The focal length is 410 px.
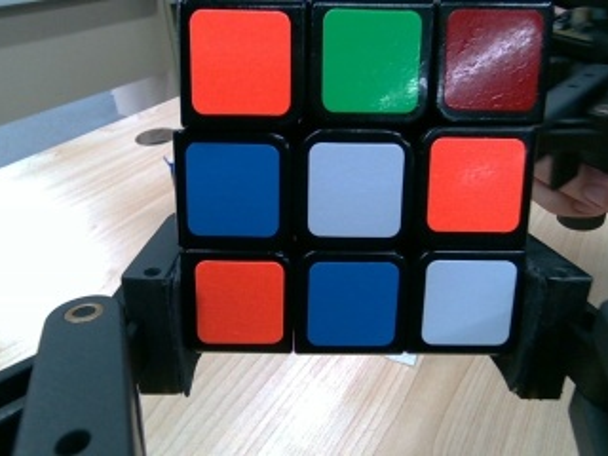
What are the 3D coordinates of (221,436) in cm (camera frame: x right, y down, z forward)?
(-4.1, 10.2, 20.0)

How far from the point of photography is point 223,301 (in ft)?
0.26

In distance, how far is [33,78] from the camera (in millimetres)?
1379

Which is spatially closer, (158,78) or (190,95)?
(190,95)

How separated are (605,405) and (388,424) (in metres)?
0.15

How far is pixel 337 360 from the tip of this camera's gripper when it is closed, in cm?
14.0

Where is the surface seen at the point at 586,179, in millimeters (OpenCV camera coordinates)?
(139, -24, 207)

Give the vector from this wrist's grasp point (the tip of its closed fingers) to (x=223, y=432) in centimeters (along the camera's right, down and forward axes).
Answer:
(-4.6, 9.4, 8.8)

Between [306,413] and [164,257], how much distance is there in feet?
0.52

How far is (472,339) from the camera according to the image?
0.261ft

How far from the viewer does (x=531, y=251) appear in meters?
0.09

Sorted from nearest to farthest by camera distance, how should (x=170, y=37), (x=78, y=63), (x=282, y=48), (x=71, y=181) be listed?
(x=282, y=48) → (x=71, y=181) → (x=78, y=63) → (x=170, y=37)

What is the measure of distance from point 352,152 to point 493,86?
0.086ft

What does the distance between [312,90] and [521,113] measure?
3.6cm

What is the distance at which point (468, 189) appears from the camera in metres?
0.07

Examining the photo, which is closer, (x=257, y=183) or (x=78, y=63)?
(x=257, y=183)

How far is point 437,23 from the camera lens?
0.224 feet

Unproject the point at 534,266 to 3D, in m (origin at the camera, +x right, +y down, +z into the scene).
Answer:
(0.043, 0.007, 0.078)

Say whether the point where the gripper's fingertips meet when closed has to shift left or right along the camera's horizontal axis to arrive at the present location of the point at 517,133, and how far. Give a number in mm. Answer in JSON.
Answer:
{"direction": "right", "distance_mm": 31}

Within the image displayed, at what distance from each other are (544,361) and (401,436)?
144 mm

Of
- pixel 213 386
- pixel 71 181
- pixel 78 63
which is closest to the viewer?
pixel 213 386

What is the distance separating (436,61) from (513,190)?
0.087ft

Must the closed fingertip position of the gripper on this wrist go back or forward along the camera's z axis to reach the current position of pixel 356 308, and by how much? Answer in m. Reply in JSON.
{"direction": "back", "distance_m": 0.034}

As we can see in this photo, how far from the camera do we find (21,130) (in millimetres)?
1991

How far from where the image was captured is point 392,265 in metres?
0.08

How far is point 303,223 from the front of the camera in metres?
0.08

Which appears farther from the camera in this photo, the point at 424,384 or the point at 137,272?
the point at 424,384
